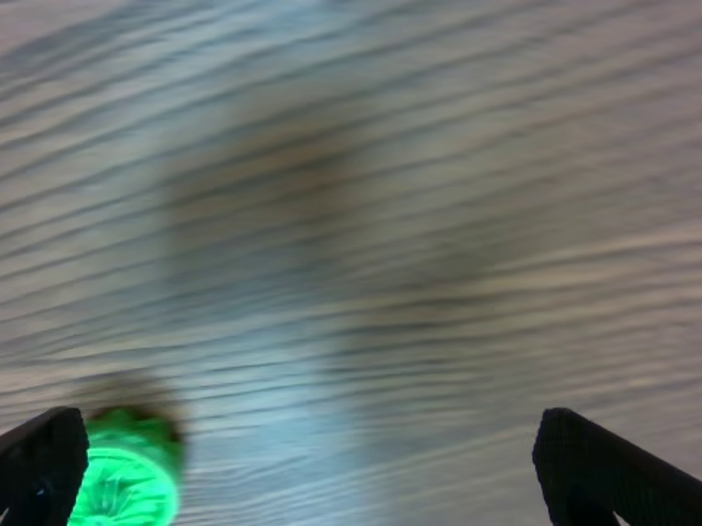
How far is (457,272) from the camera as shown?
0.189 m

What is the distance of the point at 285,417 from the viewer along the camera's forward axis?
0.202m

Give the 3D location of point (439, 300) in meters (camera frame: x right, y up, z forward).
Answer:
(0.034, -0.015, 0.193)

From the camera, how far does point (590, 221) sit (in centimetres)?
19.0

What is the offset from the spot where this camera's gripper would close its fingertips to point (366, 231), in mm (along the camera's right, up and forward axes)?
(15, 46, 84)

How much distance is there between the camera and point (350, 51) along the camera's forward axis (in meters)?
0.157

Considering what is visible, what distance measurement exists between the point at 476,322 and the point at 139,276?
13.4cm

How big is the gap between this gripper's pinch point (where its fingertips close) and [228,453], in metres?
0.129

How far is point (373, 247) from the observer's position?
0.594 feet

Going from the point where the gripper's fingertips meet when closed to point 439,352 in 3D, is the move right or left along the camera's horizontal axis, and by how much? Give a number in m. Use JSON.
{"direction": "right", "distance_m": 0.046}

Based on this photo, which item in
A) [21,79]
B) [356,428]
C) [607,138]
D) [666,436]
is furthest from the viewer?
[666,436]

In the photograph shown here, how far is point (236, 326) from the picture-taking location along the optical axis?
184 mm

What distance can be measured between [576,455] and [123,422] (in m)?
0.166

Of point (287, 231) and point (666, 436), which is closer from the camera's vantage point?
point (287, 231)

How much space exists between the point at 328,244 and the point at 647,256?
12.6 centimetres

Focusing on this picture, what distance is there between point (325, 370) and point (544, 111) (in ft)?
0.418

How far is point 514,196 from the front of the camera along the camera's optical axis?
18.2 cm

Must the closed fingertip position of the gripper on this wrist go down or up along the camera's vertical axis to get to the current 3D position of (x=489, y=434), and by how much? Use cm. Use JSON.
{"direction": "down", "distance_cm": 4.2}

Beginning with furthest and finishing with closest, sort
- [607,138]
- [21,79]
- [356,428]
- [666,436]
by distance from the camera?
[666,436], [356,428], [607,138], [21,79]

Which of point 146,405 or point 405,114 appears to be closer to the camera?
point 405,114

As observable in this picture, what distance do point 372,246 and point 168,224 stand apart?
2.98 inches

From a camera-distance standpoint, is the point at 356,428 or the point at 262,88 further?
the point at 356,428

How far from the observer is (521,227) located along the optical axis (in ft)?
0.611

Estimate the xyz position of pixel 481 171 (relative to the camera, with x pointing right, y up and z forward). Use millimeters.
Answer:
(47, 33, 177)

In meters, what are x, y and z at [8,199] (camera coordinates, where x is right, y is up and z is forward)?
(-0.122, 0.023, 0.156)

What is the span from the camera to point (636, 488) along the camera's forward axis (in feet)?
0.234

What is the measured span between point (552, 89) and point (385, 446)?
0.158 metres
